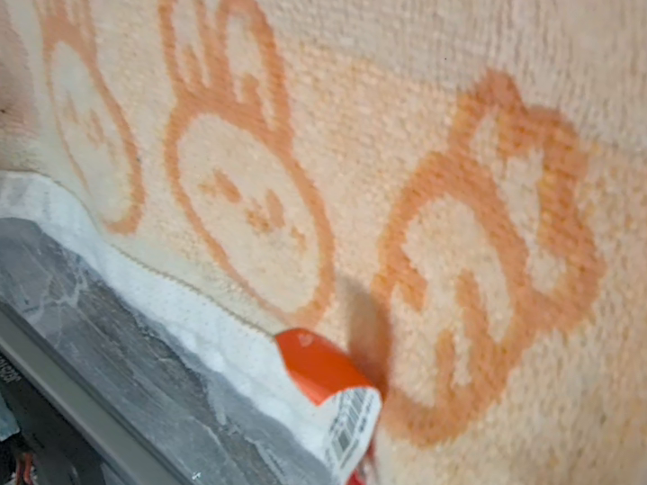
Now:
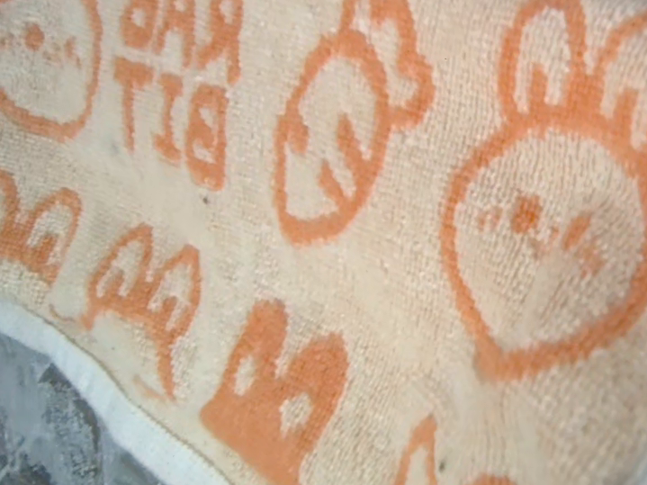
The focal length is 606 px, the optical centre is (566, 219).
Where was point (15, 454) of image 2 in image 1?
[79, 271]
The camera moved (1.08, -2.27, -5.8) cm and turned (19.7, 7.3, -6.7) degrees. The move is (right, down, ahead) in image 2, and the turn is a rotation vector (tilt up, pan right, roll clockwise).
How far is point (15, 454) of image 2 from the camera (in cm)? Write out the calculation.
Same point in image 1: (79, 271)
Lens distortion: small, but non-square pixels can throw off triangulation
Depth ~ 23.3 cm
